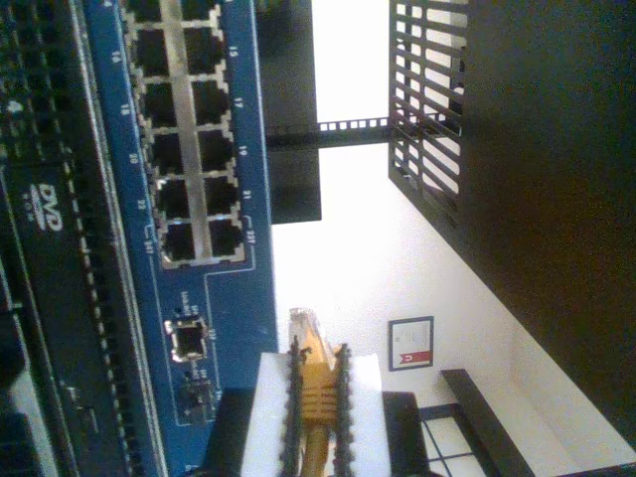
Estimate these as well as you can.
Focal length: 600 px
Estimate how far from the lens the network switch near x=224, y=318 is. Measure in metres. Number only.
0.200
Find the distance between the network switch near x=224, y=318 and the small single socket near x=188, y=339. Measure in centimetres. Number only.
1.4
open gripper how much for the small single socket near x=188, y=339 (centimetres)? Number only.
1.2
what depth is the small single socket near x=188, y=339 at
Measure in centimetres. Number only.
20.0
